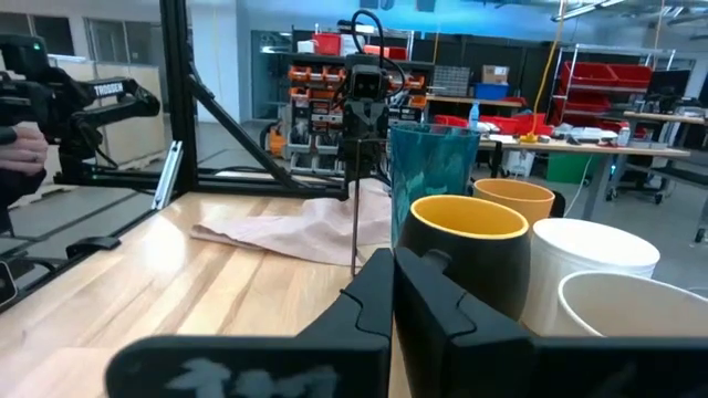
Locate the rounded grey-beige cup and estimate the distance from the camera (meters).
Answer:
[641, 321], 0.191 meters

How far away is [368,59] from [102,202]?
317.5cm

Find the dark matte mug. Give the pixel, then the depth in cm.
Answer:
(470, 265), 23.1 cm

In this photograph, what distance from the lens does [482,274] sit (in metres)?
0.23

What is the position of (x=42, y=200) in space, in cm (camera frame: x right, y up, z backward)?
(-257.1, 0.8, -290.6)

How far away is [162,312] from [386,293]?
1.247 feet

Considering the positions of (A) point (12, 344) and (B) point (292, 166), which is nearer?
(A) point (12, 344)

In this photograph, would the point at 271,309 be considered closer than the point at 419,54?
Yes

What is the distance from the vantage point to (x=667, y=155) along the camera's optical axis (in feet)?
7.59

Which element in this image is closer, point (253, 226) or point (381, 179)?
point (253, 226)

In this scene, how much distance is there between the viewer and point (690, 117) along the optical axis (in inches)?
114.63

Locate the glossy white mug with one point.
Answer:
(593, 260)

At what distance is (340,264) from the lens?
497 millimetres

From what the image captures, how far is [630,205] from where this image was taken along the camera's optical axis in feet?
11.86

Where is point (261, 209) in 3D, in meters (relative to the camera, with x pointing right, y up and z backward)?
(-0.179, -0.015, -0.678)

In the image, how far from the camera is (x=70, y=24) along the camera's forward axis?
13.743 ft

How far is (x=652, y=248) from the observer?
266mm

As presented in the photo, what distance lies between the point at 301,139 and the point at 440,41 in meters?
2.66

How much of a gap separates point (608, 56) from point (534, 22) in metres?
0.93

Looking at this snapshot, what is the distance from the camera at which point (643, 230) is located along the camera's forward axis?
2964mm
